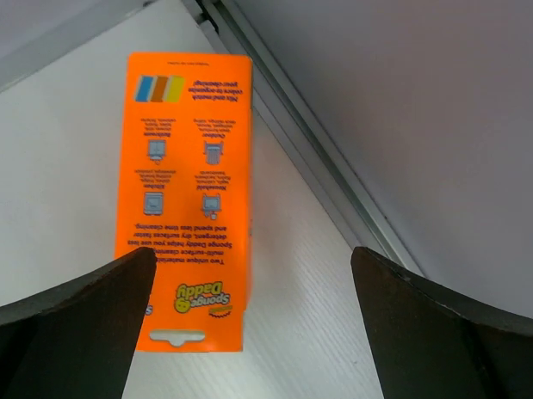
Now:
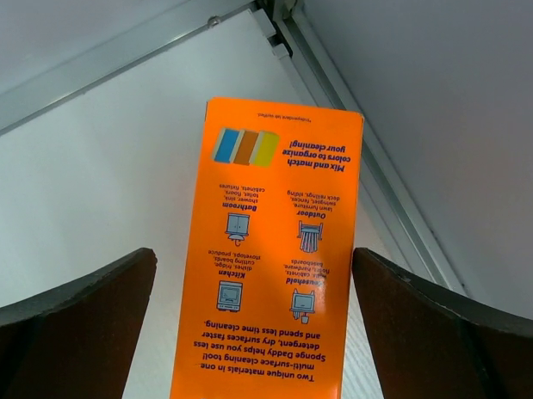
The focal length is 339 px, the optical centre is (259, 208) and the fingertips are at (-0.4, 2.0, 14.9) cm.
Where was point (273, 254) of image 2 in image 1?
[185, 168]
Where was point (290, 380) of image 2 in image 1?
[205, 264]
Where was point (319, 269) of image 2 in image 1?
[221, 177]
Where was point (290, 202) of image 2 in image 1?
[196, 127]
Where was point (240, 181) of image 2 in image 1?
[156, 115]
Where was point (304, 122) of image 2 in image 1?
[203, 66]
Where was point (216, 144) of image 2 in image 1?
[136, 88]
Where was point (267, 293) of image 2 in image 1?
[182, 198]
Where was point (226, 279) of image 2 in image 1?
[150, 191]
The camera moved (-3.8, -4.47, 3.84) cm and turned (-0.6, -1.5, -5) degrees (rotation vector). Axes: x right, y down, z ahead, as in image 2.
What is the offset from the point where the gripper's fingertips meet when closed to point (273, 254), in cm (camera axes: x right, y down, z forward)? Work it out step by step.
Match in image 1: (185, 168)
Lens distortion: small
Without the rotation = (185, 168) rotated by (0.6, 1.5, 5) degrees = (198, 159)
Disparity in y = 159 − 254 = -95 px
Pixels from centre = 159 − 208 = -49 px
Depth = (focal length × move down − pixels from centre × move ahead) ÷ disparity = (339 × (-4.47) − (-49) × 3.84) ÷ (-95) = (-1515.33 − (-188.16)) ÷ (-95) = -1327.17 ÷ (-95) = 14.0 cm
Right of the camera = (x − centre x) × depth ÷ focal length = (273 − 259) × 14.0 ÷ 339 = 0.6 cm
Down from the camera = (y − centre y) × depth ÷ focal length = (254 − 208) × 14.0 ÷ 339 = 1.9 cm
Offset = (right, down, depth) − fingertips = (0.6, 1.9, 14.0) − (-0.4, 2.0, 14.9) = (1.0, -0.1, -0.9) cm
Between the fingers? yes
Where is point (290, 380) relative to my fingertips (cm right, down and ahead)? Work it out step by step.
Match in image 1: (205, 264)
Lens distortion: small
Without the rotation = (205, 264) rotated by (0.6, 1.5, 5) degrees = (210, 256)
Disparity in y = 256 − 380 = -124 px
Pixels from centre = 256 − 208 = 48 px
Depth = (focal length × move down − pixels from centre × move ahead) ÷ disparity = (339 × (-4.47) − 48 × 3.84) ÷ (-124) = (-1515.33 − 184.32) ÷ (-124) = -1699.65 ÷ (-124) = 13.7 cm
Right of the camera = (x − centre x) × depth ÷ focal length = (290 − 259) × 13.7 ÷ 339 = 1.3 cm
Down from the camera = (y − centre y) × depth ÷ focal length = (380 − 208) × 13.7 ÷ 339 = 7.0 cm
Offset = (right, down, depth) − fingertips = (1.3, 7.0, 13.7) − (-0.4, 2.0, 14.9) = (1.7, 5.0, -1.2) cm
Between the fingers? no
